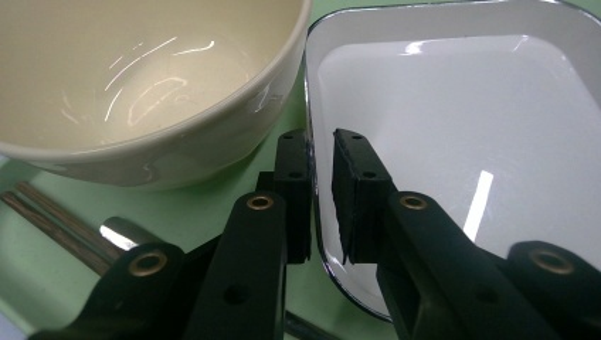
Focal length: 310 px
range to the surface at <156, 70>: 16.8 cm
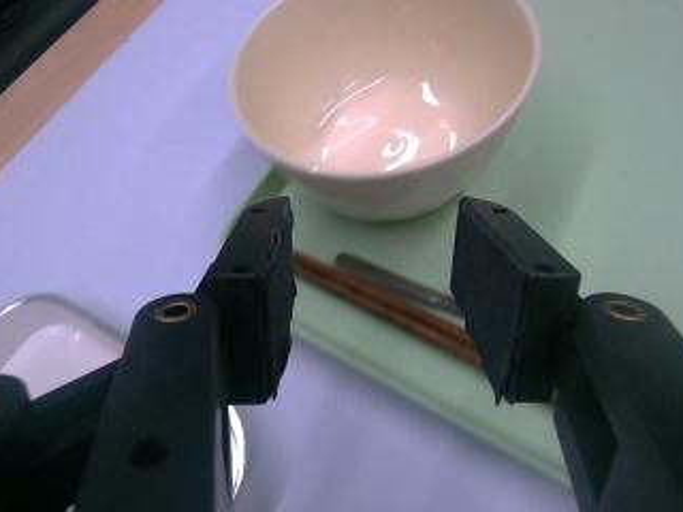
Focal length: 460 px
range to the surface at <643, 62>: 23.9 cm
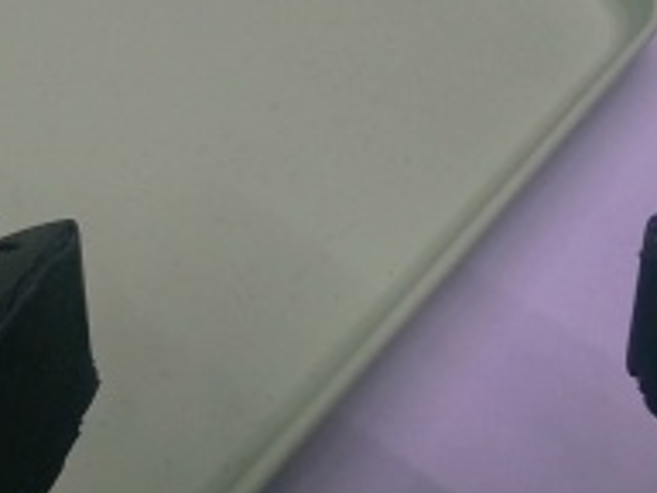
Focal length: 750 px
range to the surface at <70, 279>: 8.6 cm
